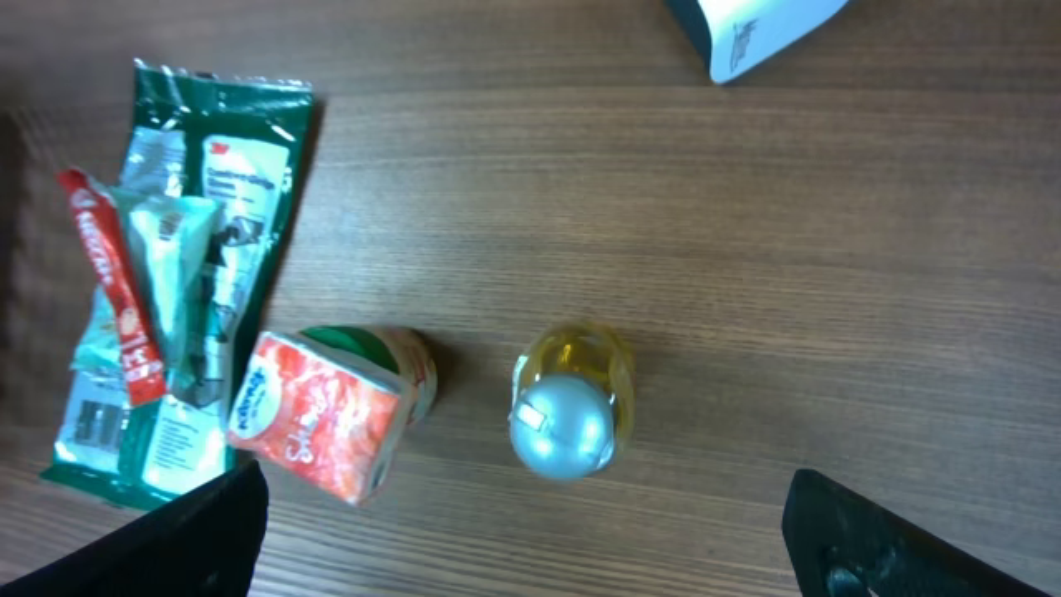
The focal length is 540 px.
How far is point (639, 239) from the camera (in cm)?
31.7
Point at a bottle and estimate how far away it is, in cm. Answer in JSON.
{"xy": [572, 375], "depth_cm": 16.8}
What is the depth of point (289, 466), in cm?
23.2
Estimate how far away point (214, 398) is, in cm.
34.2
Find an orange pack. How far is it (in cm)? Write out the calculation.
Position in the image: (322, 405)
Opposite edges: (243, 383), (393, 445)
Apparent size = √((393 − 243)² + (445 − 383)²) = 162 px
True size ≈ 7.2 cm
Distance from the camera = focal length × true size ÷ apparent size = 540 × 7.2 ÷ 162 = 24.0 cm
